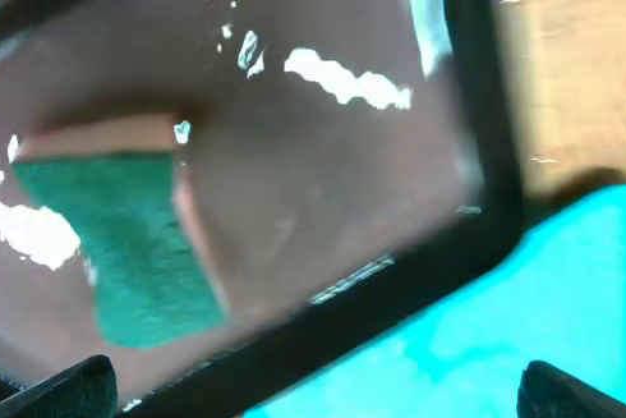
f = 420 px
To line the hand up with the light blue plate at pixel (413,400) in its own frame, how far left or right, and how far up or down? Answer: Right by 2.9 in, down by 7.2 in.
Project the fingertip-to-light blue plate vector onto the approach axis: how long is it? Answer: 6.1 in.
